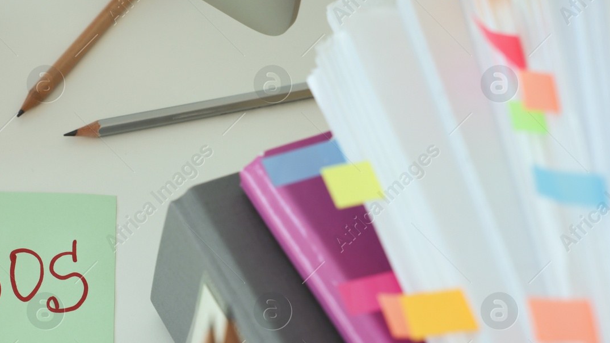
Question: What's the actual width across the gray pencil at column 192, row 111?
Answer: 0.6 cm

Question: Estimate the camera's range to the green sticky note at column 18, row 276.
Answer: 47.3 cm

